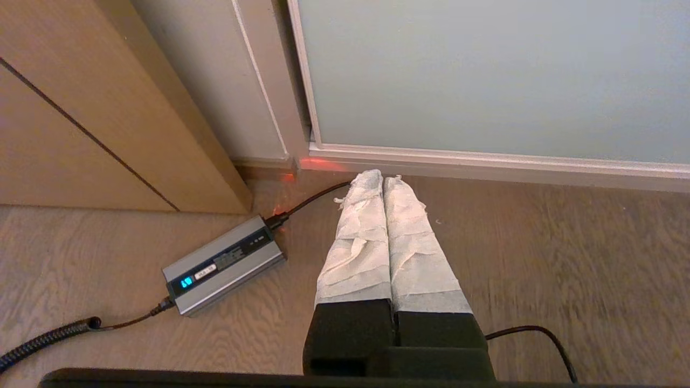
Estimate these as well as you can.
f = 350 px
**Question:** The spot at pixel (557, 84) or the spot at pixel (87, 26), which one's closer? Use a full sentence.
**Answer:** Measured from the camera, the closer of the spot at pixel (87, 26) and the spot at pixel (557, 84) is the spot at pixel (87, 26).

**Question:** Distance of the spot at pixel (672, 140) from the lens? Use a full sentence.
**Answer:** The camera's distance to the spot at pixel (672, 140) comes out to 643 millimeters.

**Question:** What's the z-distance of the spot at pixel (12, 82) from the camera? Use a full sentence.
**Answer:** The depth of the spot at pixel (12, 82) is 402 millimeters.

